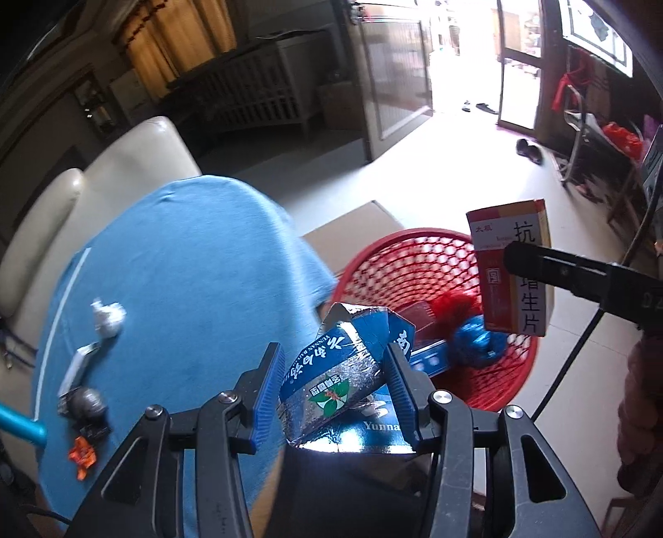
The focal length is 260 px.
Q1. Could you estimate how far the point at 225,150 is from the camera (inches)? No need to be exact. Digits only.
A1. 79

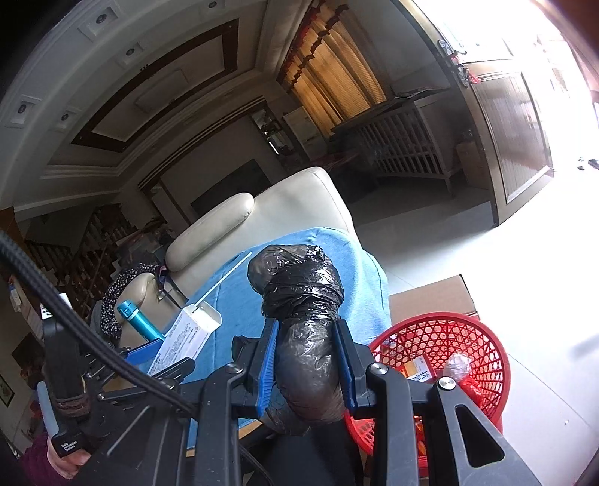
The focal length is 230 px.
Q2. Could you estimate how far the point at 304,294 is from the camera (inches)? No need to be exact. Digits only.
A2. 5

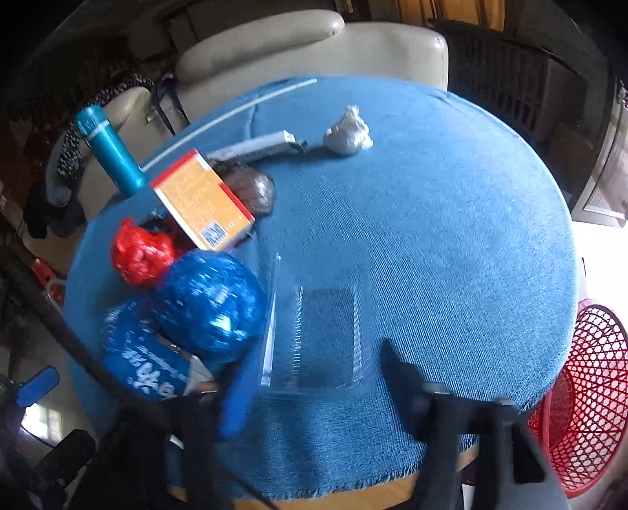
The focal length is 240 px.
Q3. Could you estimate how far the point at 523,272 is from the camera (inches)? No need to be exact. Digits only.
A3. 6

